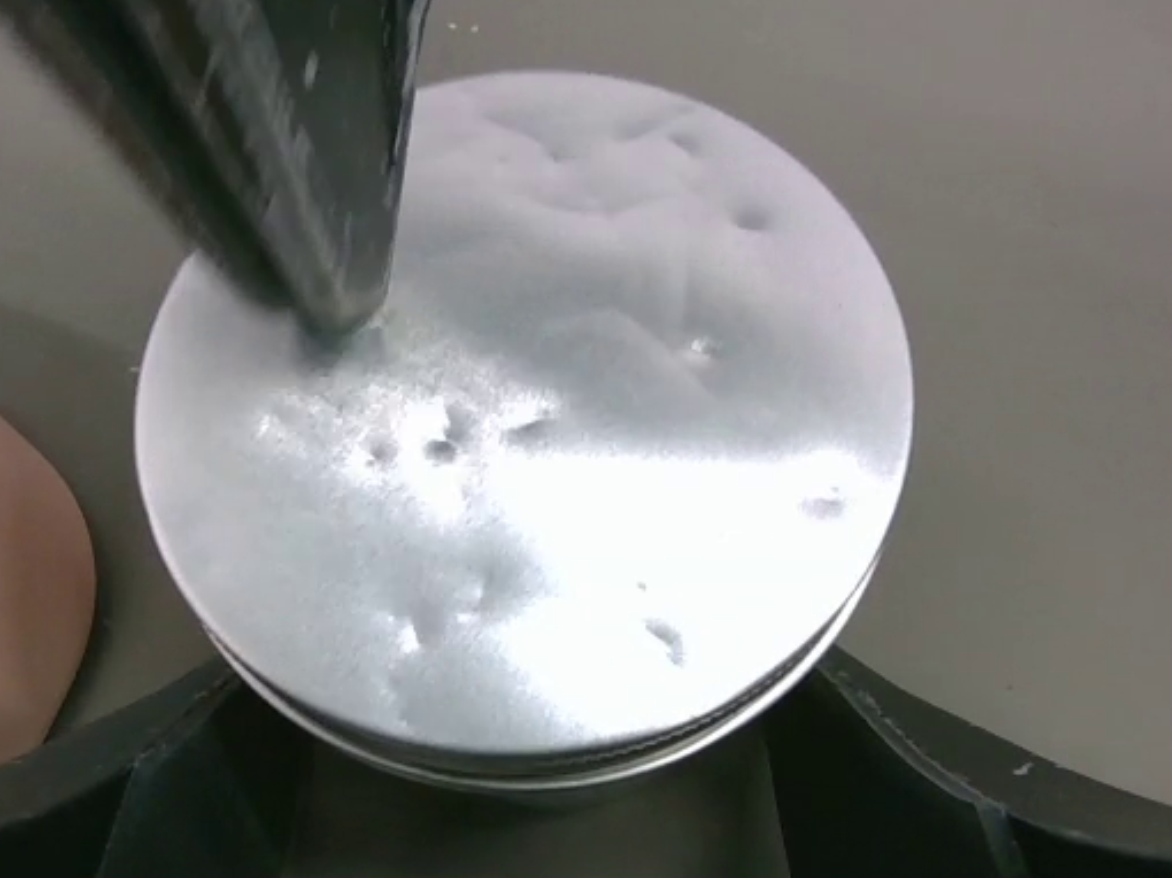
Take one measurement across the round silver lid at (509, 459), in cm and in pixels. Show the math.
True size ≈ 7.8 cm
Endpoints: (235, 658), (847, 214)
Size in pixels = √((847 - 235)² + (658 - 214)²) = 756 px
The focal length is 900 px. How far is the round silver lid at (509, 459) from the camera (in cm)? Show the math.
Depth = focal length × true size / size in pixels = 900 × 7.8 / 756 = 9.3 cm
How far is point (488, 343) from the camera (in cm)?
9.2
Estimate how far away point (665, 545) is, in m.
0.084
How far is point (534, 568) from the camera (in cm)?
8.3
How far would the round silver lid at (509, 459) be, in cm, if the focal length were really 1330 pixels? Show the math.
Depth = focal length × true size / size in pixels = 1330 × 7.8 / 756 = 13.7 cm
